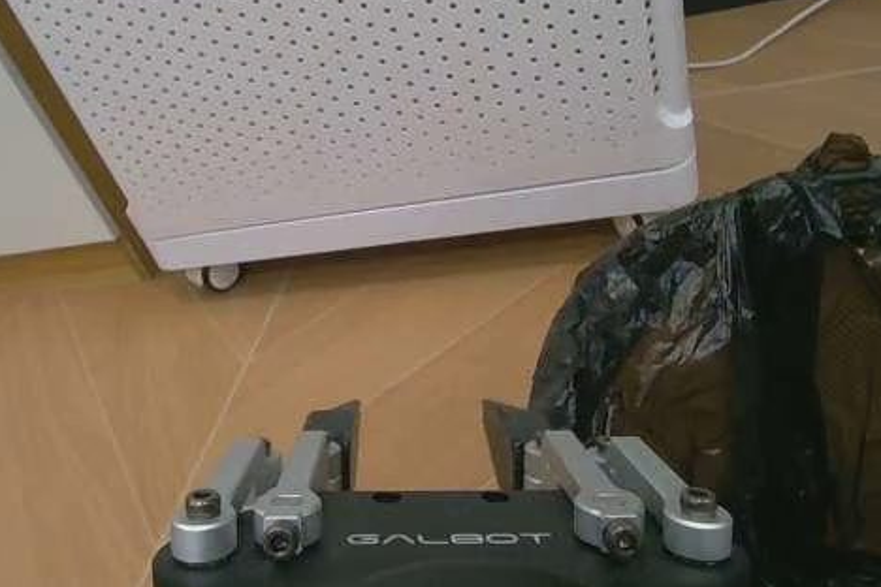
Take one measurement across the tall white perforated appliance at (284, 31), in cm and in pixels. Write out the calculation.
Real size ≈ 58.2 cm
Edges: (29, 31), (682, 31)
Size in the image = 682 - 29 = 653 px
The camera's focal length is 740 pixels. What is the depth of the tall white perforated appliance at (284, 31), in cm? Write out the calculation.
Depth = focal length * real size / size in the image = 740 * 58.2 / 653 = 66.0 cm
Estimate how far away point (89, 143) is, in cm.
80.9
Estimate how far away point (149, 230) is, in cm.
83.1
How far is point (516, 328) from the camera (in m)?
0.671
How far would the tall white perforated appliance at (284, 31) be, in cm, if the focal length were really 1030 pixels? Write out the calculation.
Depth = focal length * real size / size in the image = 1030 * 58.2 / 653 = 91.8 cm
